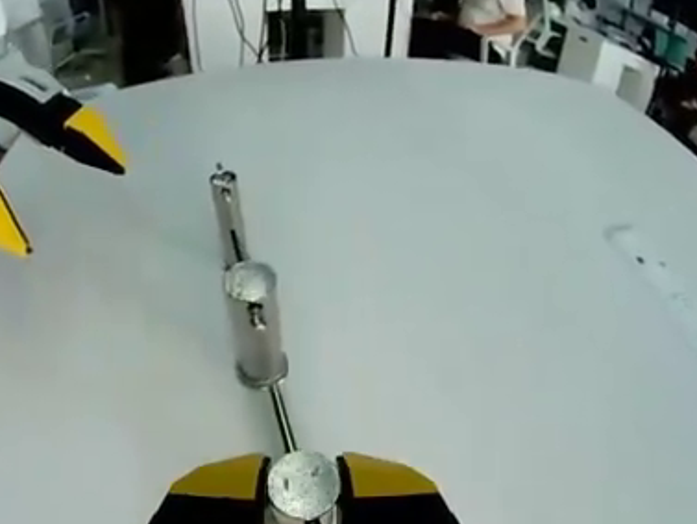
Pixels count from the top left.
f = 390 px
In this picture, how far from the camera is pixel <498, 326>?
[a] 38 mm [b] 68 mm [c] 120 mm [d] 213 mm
d
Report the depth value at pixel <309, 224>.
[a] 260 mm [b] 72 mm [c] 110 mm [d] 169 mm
a
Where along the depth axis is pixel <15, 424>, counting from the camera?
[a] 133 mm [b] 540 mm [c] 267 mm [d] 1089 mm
a
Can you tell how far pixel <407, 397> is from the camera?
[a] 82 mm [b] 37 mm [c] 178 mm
c
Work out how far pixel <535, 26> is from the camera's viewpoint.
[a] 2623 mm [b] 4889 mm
a
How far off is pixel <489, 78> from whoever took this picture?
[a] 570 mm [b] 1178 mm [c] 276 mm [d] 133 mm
a
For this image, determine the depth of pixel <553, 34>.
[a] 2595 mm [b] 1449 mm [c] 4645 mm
a
